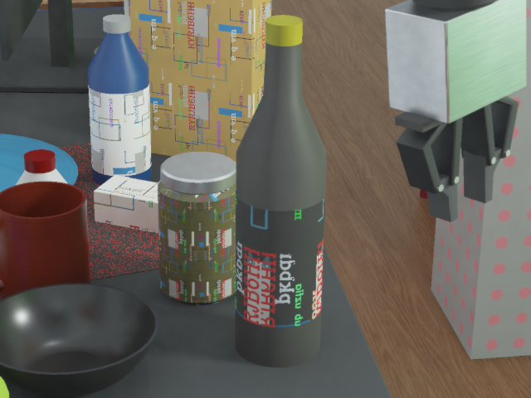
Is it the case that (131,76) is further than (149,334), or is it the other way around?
(131,76)

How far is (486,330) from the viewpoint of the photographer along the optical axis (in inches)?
102.69

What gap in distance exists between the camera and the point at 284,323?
1.131 metres

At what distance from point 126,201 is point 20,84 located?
46.5cm

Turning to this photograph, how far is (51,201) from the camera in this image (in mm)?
1254

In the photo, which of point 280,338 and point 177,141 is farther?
point 177,141

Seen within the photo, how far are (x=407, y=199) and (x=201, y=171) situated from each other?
2.174 meters

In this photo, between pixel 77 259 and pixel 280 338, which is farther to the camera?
pixel 77 259

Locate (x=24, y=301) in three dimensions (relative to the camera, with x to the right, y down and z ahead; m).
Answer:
(-0.213, 0.091, 1.167)

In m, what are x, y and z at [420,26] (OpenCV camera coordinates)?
(0.091, -0.101, 0.777)

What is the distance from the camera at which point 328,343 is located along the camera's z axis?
1.187 m

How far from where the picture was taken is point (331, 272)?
1.314 m

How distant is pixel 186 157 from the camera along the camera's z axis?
1243mm

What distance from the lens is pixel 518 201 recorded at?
2501 mm

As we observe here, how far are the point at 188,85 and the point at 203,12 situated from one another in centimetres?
9.3

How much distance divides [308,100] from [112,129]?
2.564 meters

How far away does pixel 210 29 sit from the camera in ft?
4.910
